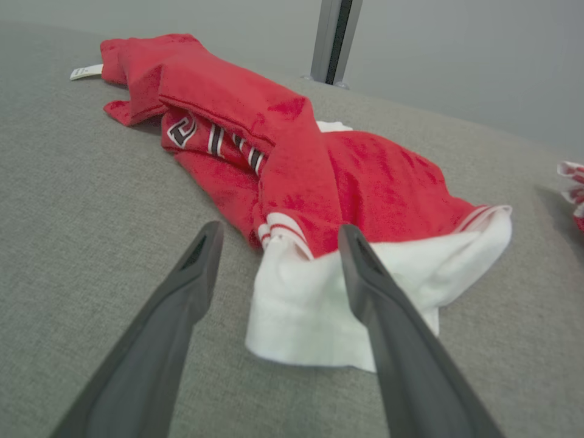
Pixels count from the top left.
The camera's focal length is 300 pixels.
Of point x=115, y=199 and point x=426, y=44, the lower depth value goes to point x=115, y=199.
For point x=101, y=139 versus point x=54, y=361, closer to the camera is point x=54, y=361.
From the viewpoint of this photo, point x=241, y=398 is 13.0 cm away.
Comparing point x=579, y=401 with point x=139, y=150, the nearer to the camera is point x=579, y=401.
